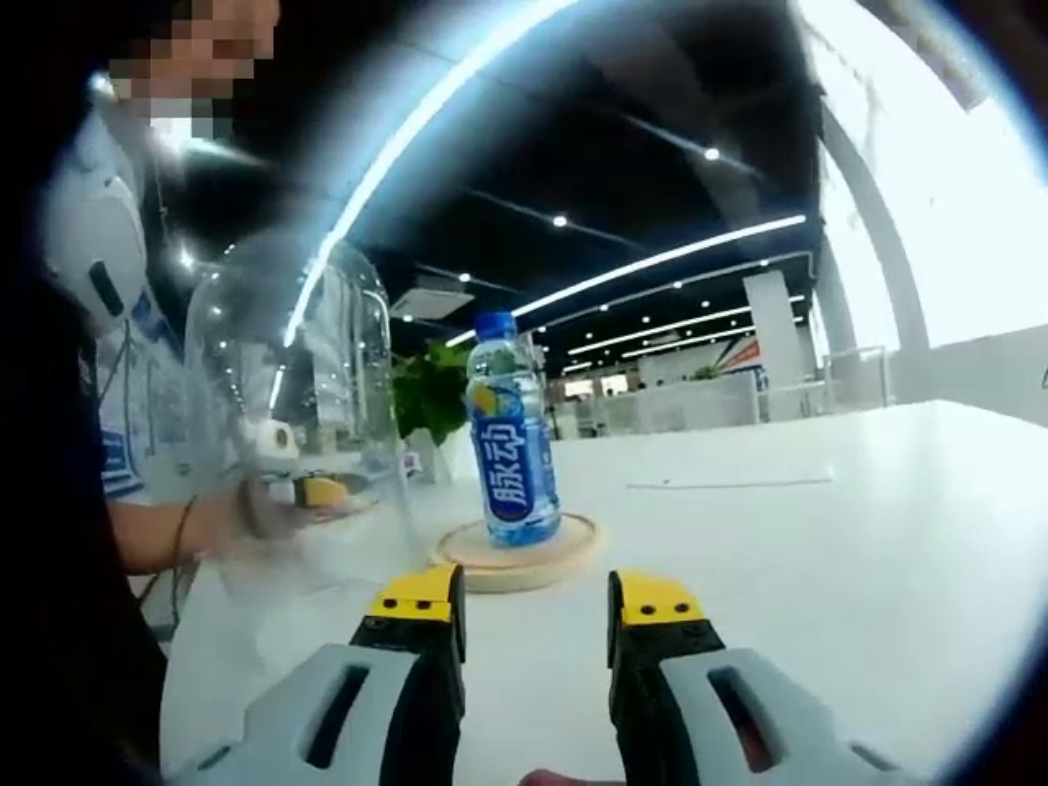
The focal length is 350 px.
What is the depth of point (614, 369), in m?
5.087
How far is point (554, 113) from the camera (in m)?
1.839
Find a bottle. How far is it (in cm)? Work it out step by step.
Position in the image: (503, 392)
Edges: (473, 434), (546, 423)
Size in pixels = √((546 − 473)² + (434 − 423)²) = 74 px
True size ≈ 6.3 cm
Distance from the camera = focal length × true size ÷ size in pixels = 350 × 6.3 ÷ 74 = 29.8 cm
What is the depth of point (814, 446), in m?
0.472
